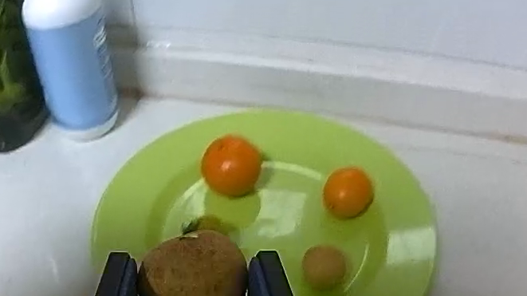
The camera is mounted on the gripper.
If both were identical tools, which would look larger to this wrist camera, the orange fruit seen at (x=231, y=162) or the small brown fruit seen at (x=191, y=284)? the small brown fruit
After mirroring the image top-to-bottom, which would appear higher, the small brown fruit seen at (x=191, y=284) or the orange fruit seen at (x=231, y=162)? the small brown fruit
